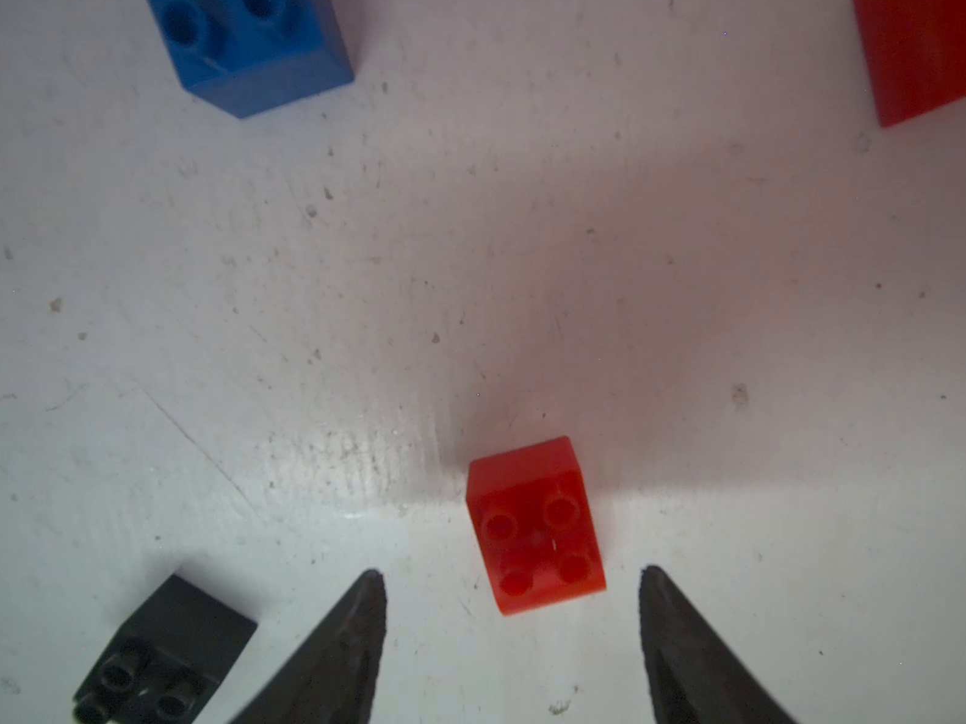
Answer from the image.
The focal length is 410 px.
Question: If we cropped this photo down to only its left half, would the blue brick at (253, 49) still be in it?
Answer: Yes.

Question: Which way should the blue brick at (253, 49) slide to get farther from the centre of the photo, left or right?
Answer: Left.

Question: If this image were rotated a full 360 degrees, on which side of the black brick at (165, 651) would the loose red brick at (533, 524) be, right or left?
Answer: Right.

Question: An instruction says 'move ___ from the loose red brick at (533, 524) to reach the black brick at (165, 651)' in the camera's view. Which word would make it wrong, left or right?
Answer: Right.

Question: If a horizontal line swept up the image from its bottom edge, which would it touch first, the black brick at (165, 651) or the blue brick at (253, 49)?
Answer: The black brick.

